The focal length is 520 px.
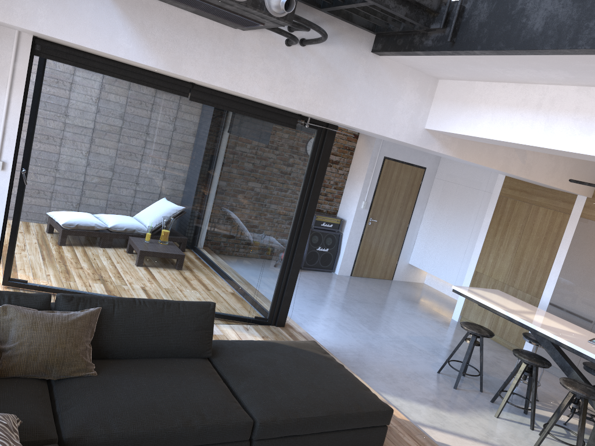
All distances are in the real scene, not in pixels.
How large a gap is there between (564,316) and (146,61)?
227 inches

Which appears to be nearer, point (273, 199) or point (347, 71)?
point (347, 71)

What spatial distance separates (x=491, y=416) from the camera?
4870mm

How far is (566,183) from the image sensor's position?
602 cm

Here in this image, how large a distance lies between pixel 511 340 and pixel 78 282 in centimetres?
555

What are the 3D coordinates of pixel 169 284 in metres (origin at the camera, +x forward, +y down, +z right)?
(4.83, 0.51, -1.20)

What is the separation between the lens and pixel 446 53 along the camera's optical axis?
3.58 m

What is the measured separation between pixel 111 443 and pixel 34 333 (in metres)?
0.70

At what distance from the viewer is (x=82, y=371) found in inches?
106

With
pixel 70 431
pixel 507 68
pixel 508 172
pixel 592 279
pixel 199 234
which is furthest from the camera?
pixel 592 279

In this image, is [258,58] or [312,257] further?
[312,257]

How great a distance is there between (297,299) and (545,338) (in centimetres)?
300

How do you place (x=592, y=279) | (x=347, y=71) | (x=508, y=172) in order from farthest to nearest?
(x=592, y=279) → (x=508, y=172) → (x=347, y=71)

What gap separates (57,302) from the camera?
9.29ft

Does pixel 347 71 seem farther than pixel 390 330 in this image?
No

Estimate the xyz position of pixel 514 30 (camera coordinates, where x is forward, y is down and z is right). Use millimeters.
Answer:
(3068, -1194, 1292)

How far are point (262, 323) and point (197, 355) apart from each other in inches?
75.1

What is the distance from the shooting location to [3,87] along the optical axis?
11.0 ft

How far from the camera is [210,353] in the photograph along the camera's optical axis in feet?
10.8

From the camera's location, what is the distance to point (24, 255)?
4473mm

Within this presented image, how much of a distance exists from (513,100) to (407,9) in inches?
45.7

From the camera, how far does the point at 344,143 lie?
868cm

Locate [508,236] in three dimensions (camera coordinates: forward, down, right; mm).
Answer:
(7271, 73, 2981)
